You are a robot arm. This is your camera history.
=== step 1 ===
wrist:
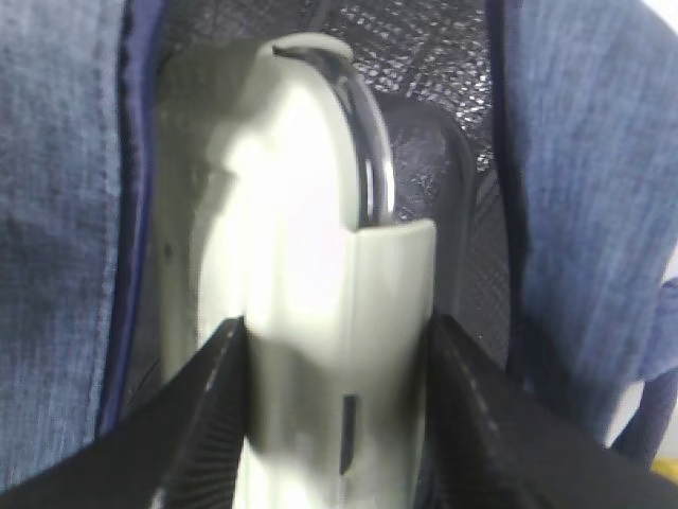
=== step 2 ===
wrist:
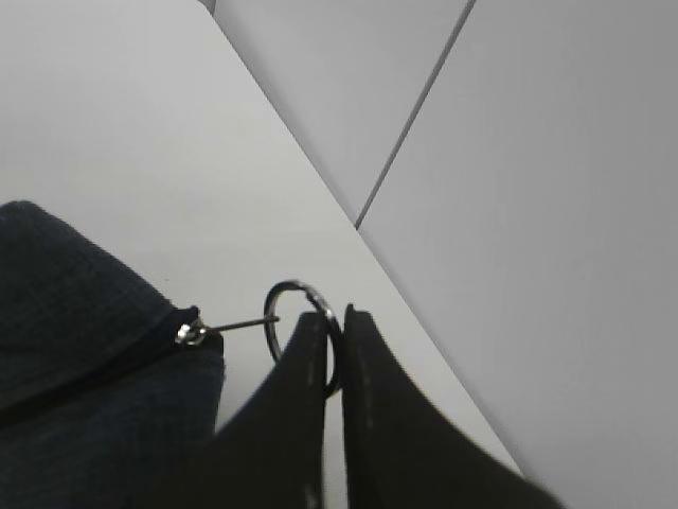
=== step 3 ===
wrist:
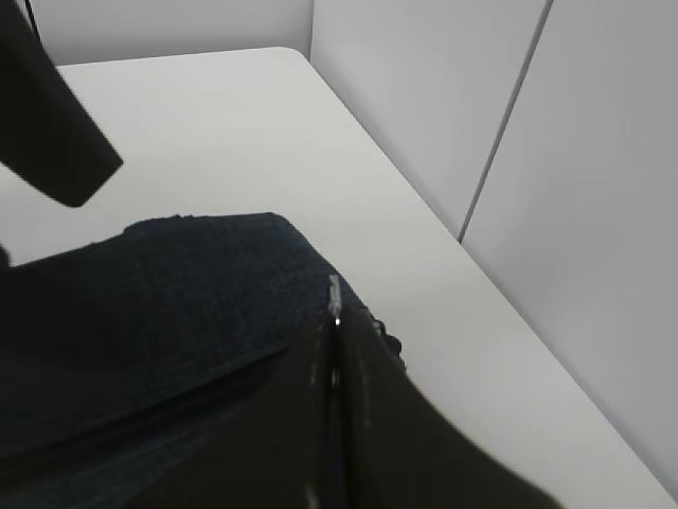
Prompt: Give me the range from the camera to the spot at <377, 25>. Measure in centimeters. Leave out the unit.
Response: 54.4

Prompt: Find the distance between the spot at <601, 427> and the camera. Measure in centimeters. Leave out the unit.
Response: 34.2

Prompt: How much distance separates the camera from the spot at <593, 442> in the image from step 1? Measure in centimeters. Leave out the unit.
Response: 7.0

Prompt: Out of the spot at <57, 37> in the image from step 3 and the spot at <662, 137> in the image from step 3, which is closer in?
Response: spot at <662, 137> in the image from step 3

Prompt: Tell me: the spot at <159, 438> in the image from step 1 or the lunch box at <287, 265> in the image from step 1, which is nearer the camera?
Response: spot at <159, 438> in the image from step 1

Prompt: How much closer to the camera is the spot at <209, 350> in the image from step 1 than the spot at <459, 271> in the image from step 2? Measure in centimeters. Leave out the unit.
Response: 25.8

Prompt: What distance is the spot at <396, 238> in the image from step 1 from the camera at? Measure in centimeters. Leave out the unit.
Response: 9.0

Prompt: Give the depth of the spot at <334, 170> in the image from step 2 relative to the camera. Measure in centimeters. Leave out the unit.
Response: 45.5

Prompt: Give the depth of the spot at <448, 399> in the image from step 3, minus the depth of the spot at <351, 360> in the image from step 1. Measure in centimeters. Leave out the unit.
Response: 25.0

